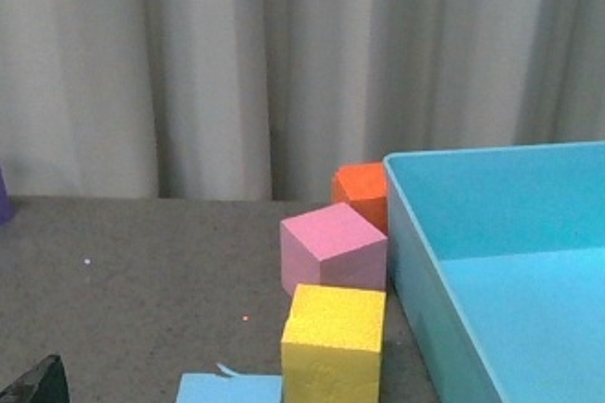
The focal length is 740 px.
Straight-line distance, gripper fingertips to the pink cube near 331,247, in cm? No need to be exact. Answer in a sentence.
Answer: The distance from the fingertips to the pink cube near 331,247 is 41 cm.
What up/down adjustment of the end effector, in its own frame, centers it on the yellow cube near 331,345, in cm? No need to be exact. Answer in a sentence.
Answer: The up/down offset of the yellow cube near 331,345 from the tool axis, in the gripper's own frame, is 21 cm down.
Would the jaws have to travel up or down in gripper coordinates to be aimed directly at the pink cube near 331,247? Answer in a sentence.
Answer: To aim directly at the pink cube near 331,247, the end effector must shift, in its own frame, down.
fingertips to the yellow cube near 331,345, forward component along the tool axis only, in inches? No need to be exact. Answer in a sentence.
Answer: Along where the gripper points, the separation between its tips and the yellow cube near 331,345 is 10 in.
